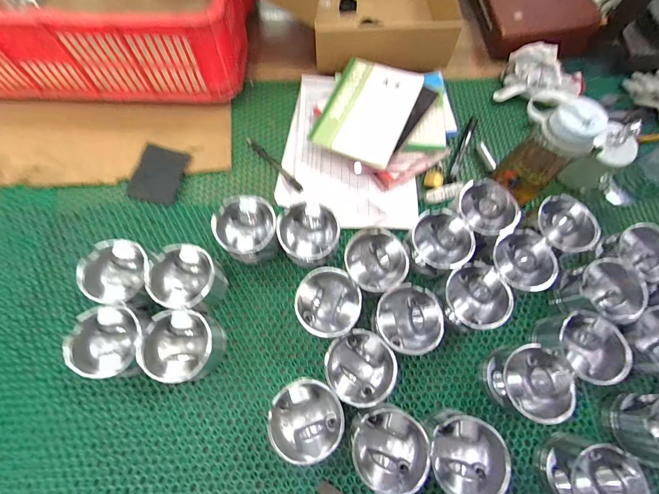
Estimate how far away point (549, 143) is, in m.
0.429
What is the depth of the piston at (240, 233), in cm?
47.6
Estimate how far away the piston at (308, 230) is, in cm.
47.4
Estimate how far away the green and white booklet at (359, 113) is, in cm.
53.9
